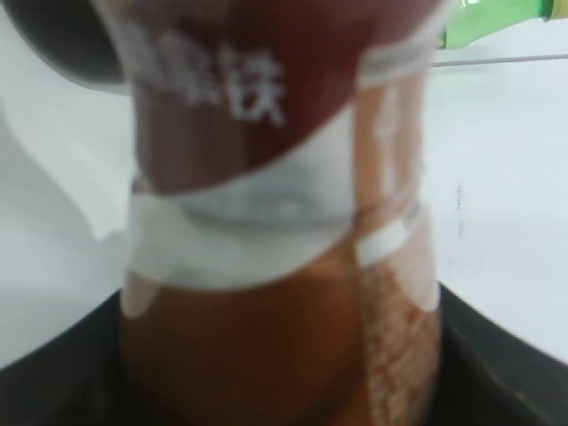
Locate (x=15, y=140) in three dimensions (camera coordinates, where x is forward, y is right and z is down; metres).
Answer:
(0.142, -0.087, -0.023)

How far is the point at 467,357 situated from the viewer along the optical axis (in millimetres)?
75

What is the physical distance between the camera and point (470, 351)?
0.076 meters

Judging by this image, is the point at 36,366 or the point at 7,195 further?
the point at 7,195

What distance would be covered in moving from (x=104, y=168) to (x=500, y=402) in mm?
160

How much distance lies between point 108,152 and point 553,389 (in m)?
0.168

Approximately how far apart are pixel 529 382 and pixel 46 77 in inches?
6.50

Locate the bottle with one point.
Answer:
[276,223]

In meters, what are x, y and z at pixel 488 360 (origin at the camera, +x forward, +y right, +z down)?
(0.073, 0.034, 0.024)

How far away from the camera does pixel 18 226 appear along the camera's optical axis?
14.2 cm

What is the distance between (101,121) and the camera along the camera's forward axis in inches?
6.95

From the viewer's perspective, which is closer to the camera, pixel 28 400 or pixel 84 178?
pixel 28 400

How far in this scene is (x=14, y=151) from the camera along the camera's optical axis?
142 mm

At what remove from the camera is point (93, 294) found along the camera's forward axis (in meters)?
0.171

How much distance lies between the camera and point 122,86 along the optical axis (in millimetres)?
181

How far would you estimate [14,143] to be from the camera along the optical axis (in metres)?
0.142

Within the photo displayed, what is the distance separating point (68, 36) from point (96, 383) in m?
0.133
